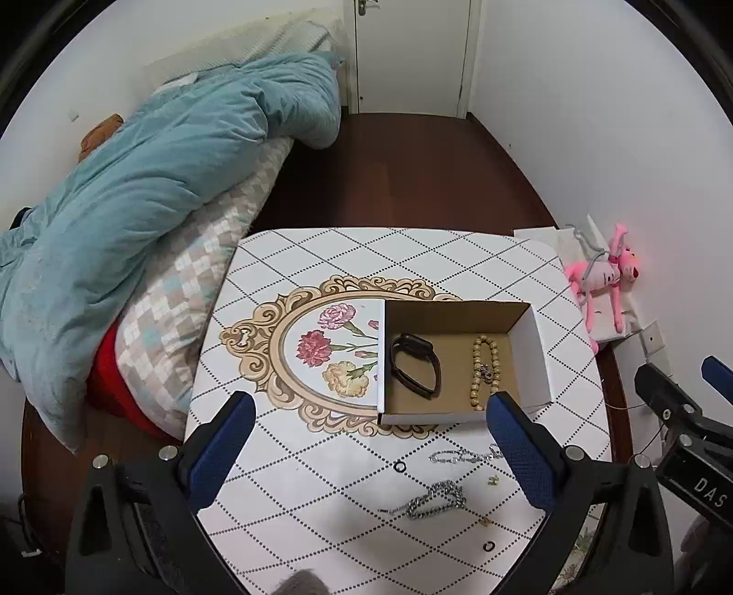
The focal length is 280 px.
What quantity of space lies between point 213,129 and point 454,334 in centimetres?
54.0

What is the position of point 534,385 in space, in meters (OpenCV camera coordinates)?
(0.182, 0.082, 0.264)

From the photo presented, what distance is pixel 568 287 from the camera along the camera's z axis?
38.3 centimetres

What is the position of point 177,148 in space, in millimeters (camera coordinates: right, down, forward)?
(-324, -275, 330)

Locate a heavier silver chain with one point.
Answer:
(435, 499)

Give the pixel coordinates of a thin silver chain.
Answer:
[463, 456]

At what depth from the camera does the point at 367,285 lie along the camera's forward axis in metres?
0.384

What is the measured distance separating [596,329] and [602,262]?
205 mm

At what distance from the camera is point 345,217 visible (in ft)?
3.653

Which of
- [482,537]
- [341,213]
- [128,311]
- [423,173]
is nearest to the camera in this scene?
[482,537]

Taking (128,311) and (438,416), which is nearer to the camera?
(438,416)

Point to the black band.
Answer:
[415,366]

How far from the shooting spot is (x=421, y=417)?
24.3 centimetres

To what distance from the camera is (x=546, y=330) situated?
344 mm

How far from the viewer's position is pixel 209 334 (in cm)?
34.6

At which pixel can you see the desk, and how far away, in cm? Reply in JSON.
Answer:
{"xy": [321, 256], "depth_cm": 41.3}

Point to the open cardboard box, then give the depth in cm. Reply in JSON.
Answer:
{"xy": [458, 316], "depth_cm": 31.0}

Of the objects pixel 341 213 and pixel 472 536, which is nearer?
pixel 472 536

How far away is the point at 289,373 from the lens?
1.049ft

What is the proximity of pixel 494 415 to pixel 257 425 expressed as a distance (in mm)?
272

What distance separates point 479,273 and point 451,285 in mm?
55

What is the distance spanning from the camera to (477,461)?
263mm
